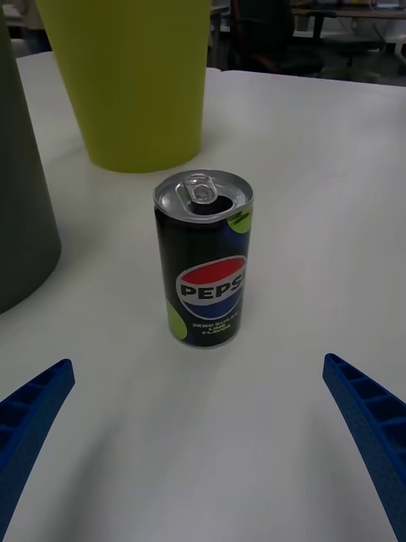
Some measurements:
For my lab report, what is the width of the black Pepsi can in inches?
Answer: 1.9
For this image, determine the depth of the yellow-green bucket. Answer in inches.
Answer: 13.2
